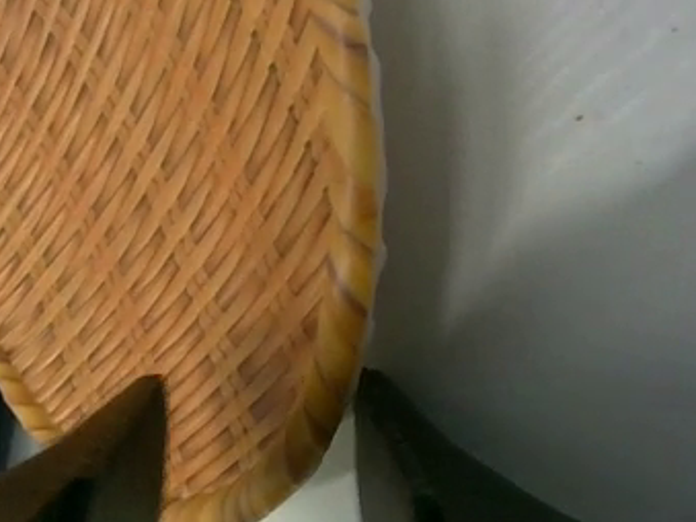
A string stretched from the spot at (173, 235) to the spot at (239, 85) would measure 4.1cm.
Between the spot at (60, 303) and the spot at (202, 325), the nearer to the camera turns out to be the spot at (202, 325).
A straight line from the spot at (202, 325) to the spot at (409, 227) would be 5.1cm long.
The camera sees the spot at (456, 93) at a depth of 12.6cm.
